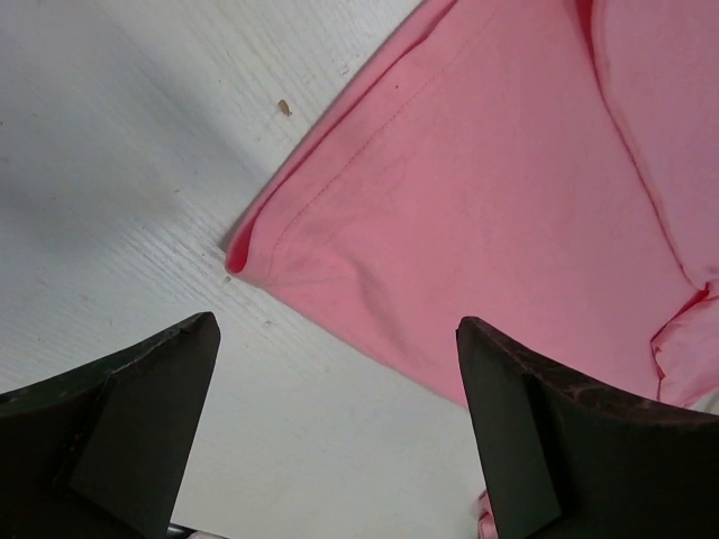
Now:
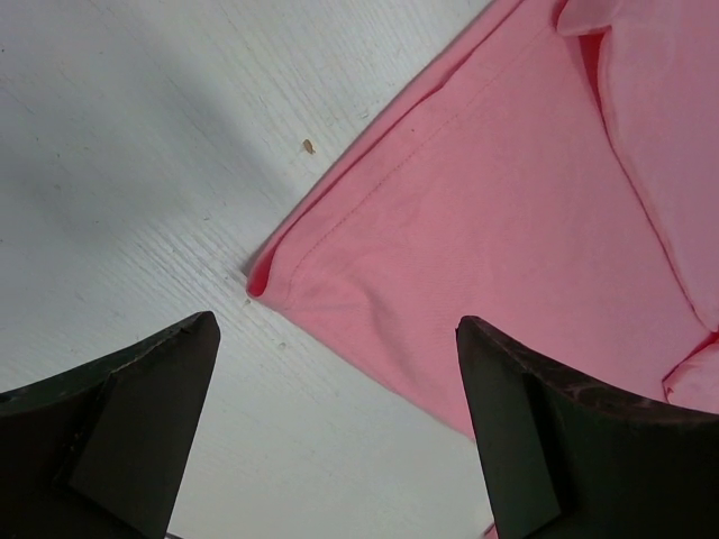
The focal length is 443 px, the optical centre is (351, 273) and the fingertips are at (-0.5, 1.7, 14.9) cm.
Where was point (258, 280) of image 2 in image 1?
[237, 255]
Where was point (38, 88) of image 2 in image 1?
out of view
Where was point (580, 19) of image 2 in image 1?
out of view
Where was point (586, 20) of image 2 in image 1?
out of view
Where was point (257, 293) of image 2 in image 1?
[237, 269]
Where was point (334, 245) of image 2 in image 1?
[316, 215]
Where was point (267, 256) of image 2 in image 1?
[246, 229]
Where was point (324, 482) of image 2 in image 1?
[318, 460]
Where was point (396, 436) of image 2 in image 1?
[390, 410]
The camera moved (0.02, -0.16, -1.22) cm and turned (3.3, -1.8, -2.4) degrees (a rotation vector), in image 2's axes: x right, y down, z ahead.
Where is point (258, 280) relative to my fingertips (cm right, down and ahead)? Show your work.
In image 1: (237, 255)
Lens distortion: small
Corrected for the turn = (237, 255) rotated by (-3.3, 1.8, 2.4) degrees = (252, 276)
Parallax in x = 252 - 258 = -6 px, too small to triangulate
Depth: about 20.6 cm
Right of the camera = (x - centre x) * depth / focal length = (258 - 351) * 20.6 / 443 = -4.3 cm
Down from the camera = (y - centre y) * depth / focal length = (280 - 273) * 20.6 / 443 = 0.3 cm
From the fingertips = (right, down, depth) - fingertips = (-4.3, 0.3, 20.6) - (-0.5, 1.7, 14.9) = (-3.8, -1.4, 5.7) cm
Between the fingers? no
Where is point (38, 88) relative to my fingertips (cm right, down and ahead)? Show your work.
In image 1: out of view, so can't triangulate
Depth: about 15.0 cm
Right of the camera: about -10.7 cm
Down from the camera: about -6.4 cm
From the fingertips = (right, down, depth) - fingertips = (-10.7, -6.4, 15.0) - (-0.5, 1.7, 14.9) = (-10.2, -8.1, 0.1) cm
Between the fingers? no
